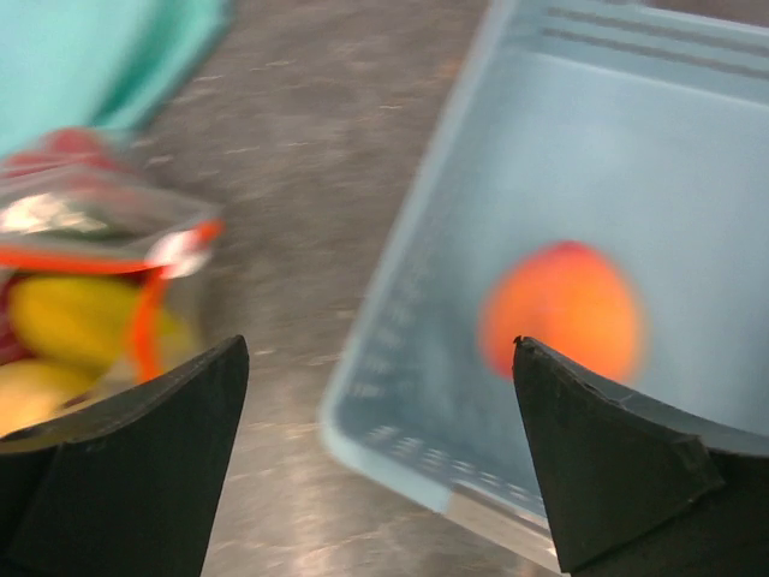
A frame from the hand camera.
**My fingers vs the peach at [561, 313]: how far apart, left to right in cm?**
9.1 centimeters to the right

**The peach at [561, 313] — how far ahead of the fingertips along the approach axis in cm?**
5.7 centimeters

